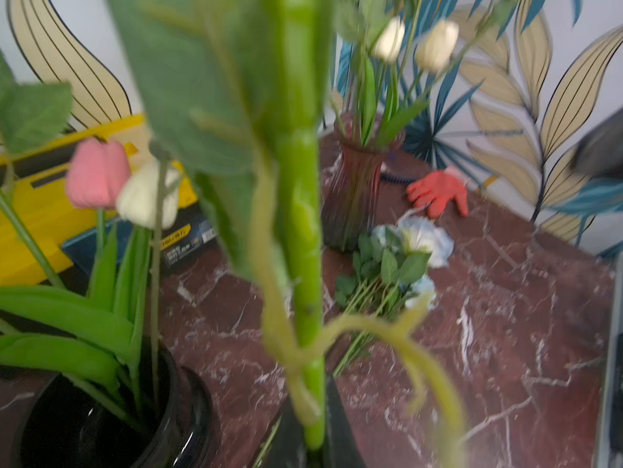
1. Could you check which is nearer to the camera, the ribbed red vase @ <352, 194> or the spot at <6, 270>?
I'd say the spot at <6, 270>.
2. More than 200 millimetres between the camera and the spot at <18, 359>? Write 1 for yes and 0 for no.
0
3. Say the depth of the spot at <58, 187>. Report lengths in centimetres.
Roughly 29.7 centimetres.
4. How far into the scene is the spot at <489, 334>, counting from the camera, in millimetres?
Maybe 425 millimetres.
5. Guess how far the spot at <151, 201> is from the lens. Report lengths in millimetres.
Approximately 163 millimetres.
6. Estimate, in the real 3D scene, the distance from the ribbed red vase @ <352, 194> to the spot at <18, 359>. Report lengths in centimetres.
The distance is about 37.3 centimetres.
